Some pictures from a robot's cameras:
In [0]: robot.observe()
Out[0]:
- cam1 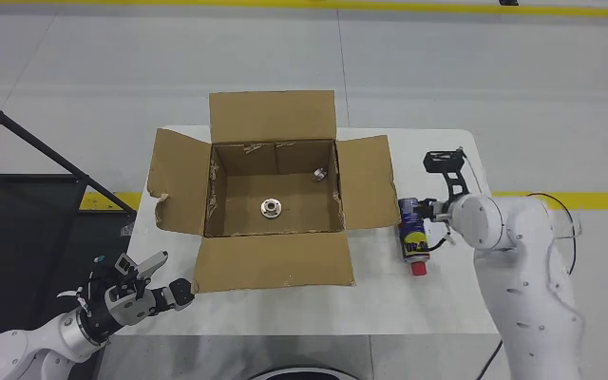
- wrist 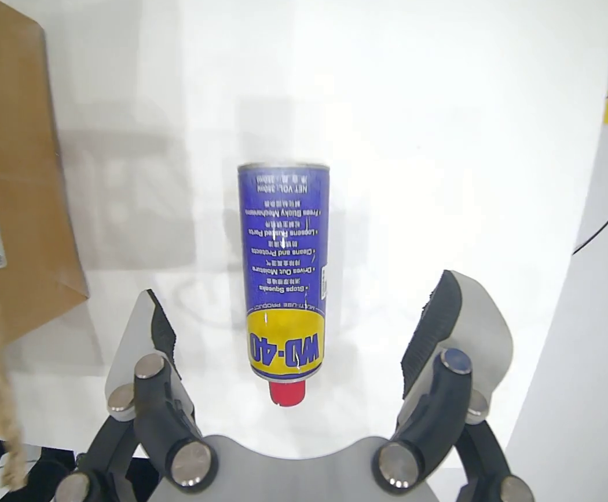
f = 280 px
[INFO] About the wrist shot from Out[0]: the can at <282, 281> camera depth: 7.8 inches.
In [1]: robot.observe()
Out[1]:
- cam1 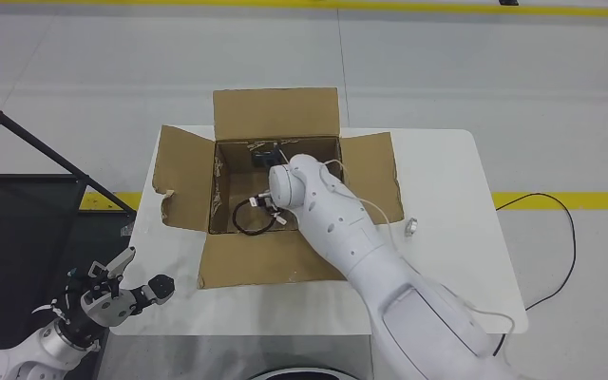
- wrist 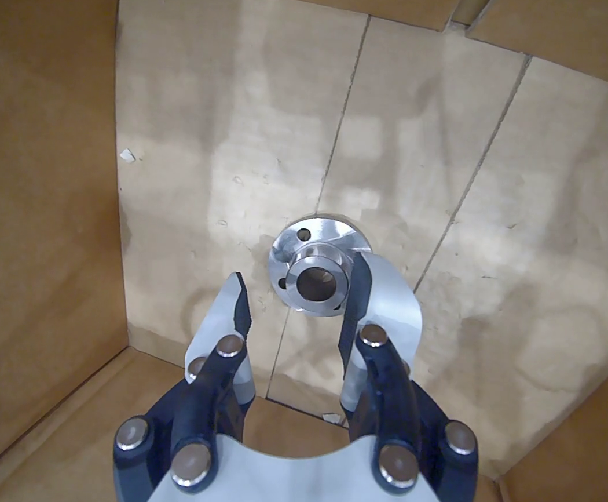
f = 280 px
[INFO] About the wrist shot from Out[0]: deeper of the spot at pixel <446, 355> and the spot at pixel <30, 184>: The spot at pixel <30, 184>.
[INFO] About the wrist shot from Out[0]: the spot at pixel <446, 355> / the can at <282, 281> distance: 5.3 inches.
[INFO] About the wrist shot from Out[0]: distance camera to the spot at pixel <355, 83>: 8.7 inches.
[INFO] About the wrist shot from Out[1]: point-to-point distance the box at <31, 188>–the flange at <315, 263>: 5.0 inches.
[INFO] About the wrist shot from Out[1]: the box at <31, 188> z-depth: 4.5 inches.
